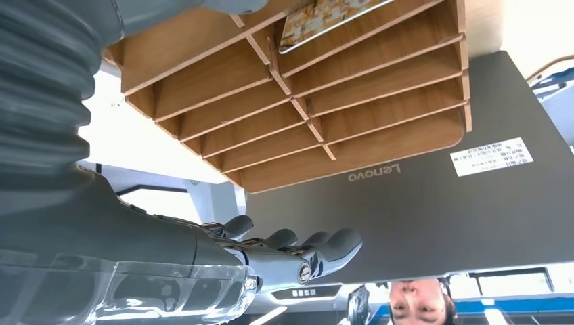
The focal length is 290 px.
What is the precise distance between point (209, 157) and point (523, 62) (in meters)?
0.44

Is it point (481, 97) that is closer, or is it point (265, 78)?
point (265, 78)

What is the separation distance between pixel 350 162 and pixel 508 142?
18.6 centimetres

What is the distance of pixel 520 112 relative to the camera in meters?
0.31

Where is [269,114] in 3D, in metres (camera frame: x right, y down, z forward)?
(-0.013, -0.039, 0.225)

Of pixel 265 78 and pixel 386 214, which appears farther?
pixel 386 214

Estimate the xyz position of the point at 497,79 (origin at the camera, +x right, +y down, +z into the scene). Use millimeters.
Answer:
(246, -101, 336)

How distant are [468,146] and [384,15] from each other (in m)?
0.23

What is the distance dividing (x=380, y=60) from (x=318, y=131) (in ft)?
0.22

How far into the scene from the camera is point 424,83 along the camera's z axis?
17.9 cm

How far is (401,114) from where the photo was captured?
206 millimetres

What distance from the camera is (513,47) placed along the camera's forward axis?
0.36 m

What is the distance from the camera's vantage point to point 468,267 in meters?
0.26

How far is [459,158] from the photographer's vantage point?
1.024ft

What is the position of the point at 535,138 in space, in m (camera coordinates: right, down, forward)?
(0.249, -0.028, 0.288)

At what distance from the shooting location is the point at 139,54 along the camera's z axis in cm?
19.4

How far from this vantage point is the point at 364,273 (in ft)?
0.96

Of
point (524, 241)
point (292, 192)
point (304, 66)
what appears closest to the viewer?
point (304, 66)

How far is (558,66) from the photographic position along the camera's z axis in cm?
41.7

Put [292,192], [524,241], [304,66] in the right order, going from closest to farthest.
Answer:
1. [304,66]
2. [524,241]
3. [292,192]

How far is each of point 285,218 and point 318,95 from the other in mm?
199

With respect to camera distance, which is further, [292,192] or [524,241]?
[292,192]

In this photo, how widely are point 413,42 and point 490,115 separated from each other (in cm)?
22.0
